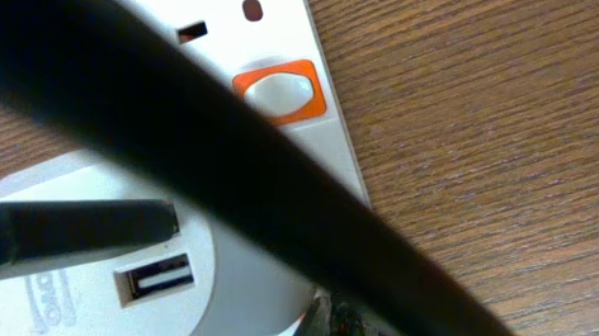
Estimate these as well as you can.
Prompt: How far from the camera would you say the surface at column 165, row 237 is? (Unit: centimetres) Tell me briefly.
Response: 7.0 cm.

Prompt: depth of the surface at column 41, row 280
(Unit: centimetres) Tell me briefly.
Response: Roughly 7.9 cm from the viewpoint.

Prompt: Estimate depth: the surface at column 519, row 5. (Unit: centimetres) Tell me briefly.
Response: 11.7 cm.

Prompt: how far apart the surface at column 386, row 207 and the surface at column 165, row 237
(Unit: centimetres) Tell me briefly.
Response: Around 7.2 cm, point to point.

